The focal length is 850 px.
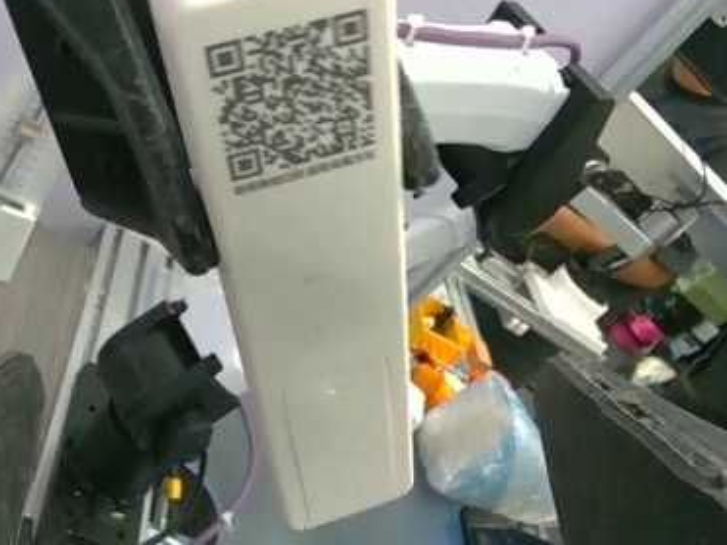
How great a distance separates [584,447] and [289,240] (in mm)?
66

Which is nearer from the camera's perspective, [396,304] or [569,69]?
[396,304]

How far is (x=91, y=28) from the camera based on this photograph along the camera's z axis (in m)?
0.163

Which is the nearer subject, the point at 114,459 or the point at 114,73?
the point at 114,73

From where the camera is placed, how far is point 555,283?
1.544 meters

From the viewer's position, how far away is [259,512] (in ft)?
2.295

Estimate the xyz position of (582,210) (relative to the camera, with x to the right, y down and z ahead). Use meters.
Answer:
(0.247, -0.070, 0.972)

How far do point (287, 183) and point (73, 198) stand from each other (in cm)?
71.0

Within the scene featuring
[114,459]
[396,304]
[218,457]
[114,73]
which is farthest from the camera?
[218,457]

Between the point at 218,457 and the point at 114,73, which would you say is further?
the point at 218,457

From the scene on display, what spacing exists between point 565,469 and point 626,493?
0.024 m

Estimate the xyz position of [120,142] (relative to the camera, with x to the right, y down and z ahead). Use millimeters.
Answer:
(-58, -31, 198)

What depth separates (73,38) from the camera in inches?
6.45

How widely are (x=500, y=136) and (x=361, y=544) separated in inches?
17.04

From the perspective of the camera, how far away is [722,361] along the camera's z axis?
2783 millimetres

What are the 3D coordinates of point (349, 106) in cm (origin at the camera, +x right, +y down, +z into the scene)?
(-0.3, -2.8, 14.4)

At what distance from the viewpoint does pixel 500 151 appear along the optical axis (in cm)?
51.8

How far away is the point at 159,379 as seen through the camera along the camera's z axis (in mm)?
523

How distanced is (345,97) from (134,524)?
20.43 inches

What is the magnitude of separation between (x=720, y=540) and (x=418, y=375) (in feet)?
3.010

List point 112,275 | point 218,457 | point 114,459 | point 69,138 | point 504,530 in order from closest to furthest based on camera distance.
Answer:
point 69,138, point 114,459, point 218,457, point 112,275, point 504,530

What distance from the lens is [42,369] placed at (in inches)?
25.47

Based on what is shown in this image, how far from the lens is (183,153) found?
0.154 meters
